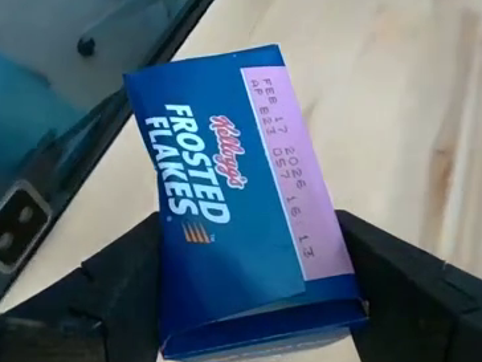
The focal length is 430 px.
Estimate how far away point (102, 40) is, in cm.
158.5
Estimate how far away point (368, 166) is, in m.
0.298
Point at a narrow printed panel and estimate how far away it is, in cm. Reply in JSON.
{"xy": [297, 174], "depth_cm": 9.5}
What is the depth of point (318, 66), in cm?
35.1
